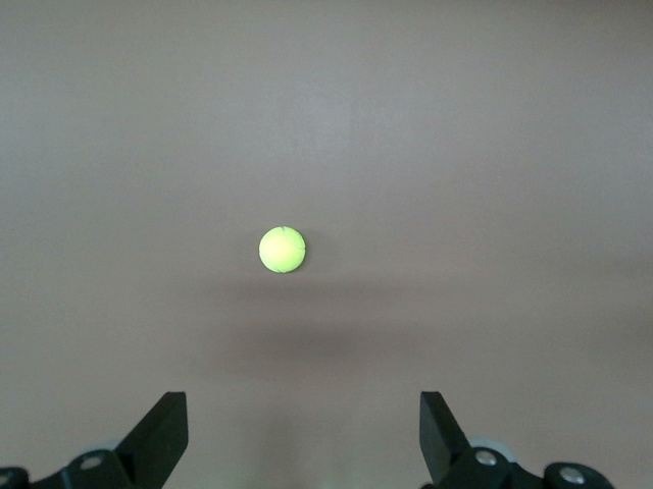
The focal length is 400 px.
Tell me how far it is between the spot at pixel 216,104 and the spot at pixel 9,247. (in millimetres) No need to be exact. 390
Measure the straight-line distance from the spot at pixel 177,224 to the spot at pixel 454,346. (in millimetres) No need to be exact. 468
need distance the spot at pixel 535,463 to the spot at pixel 449,201
(in millimetres) No need to be exact. 461
Quick one: depth of the spot at pixel 454,346? (in millimetres) No need to be exact. 620
